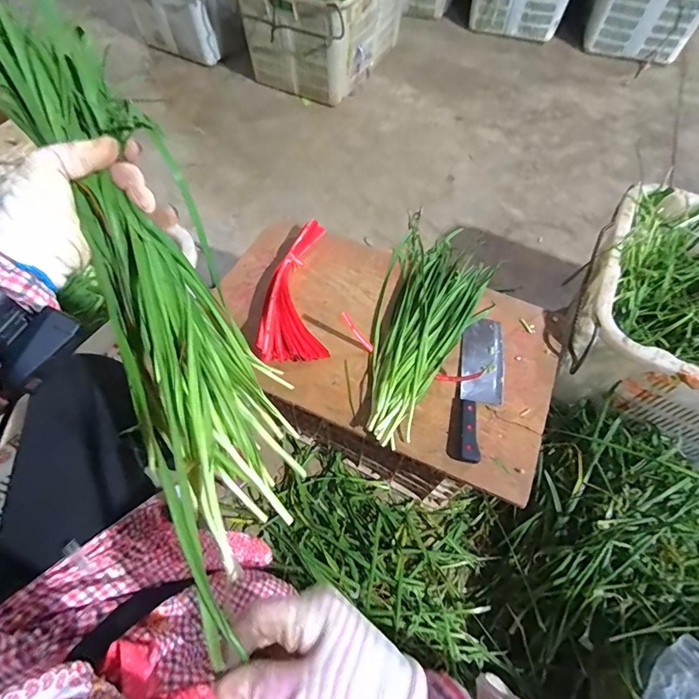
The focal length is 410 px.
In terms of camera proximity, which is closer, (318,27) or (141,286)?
(141,286)

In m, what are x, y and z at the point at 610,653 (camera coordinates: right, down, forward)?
(0.392, 0.457, 0.616)

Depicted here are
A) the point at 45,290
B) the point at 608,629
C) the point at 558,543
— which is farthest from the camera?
the point at 558,543

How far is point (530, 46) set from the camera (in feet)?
6.383

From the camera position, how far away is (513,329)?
2.429 feet

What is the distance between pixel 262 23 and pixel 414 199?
856 mm

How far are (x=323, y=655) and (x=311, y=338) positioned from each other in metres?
0.495

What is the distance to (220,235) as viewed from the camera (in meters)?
1.256

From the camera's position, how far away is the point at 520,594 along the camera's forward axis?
0.729m

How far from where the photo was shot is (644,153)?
5.044 feet

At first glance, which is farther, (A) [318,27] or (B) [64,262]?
(A) [318,27]

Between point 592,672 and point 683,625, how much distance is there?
0.502ft

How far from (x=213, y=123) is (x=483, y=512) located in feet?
5.402

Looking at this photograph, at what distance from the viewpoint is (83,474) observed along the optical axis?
477 millimetres

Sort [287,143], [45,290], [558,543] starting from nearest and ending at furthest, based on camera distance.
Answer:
[45,290] → [558,543] → [287,143]

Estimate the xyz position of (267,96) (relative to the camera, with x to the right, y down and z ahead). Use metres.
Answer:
(-0.341, -1.051, 1.702)

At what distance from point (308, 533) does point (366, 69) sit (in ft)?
5.611

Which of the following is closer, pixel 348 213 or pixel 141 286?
pixel 141 286

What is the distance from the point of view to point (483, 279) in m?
0.785

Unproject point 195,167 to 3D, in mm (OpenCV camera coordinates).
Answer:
(-534, -632, 1419)

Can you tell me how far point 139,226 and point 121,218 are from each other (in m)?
0.014

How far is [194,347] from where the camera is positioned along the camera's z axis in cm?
34.8

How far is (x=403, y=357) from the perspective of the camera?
665 mm
